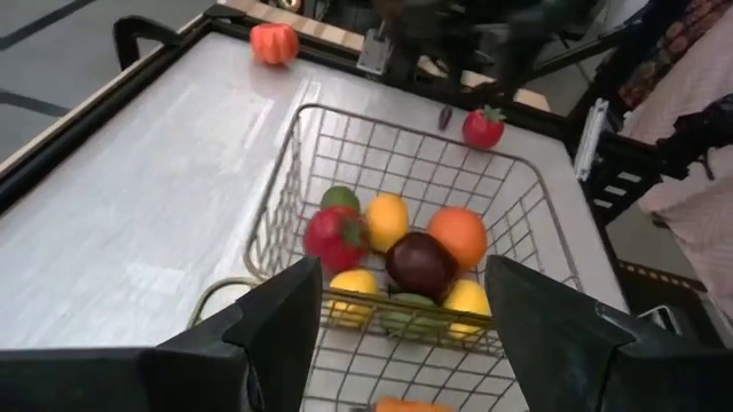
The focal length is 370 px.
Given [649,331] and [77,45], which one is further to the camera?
[77,45]

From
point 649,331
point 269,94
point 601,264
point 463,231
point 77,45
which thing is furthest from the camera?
point 77,45

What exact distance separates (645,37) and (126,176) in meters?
0.803

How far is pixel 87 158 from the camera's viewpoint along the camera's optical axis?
42.9 cm

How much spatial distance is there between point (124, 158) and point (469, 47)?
425 millimetres

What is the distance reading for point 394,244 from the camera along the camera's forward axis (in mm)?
405

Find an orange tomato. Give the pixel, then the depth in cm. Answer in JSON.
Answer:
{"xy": [275, 42], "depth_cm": 62.1}

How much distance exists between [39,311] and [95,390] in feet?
1.257

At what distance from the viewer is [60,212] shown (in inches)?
14.81

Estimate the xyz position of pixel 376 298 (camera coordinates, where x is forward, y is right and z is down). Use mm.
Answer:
(261, 4, 62)

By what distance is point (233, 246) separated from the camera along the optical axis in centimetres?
40.3

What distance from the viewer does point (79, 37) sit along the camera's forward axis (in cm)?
197.2

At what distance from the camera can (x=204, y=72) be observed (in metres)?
0.597

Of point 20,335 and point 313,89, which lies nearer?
point 20,335

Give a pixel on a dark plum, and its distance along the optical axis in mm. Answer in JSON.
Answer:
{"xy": [420, 263], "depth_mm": 380}

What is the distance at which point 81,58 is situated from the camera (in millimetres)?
1856

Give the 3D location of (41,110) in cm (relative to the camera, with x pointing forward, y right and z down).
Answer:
(156.4, -139.9, -42.4)

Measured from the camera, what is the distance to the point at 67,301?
1.062 ft

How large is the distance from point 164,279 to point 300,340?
13.15 inches
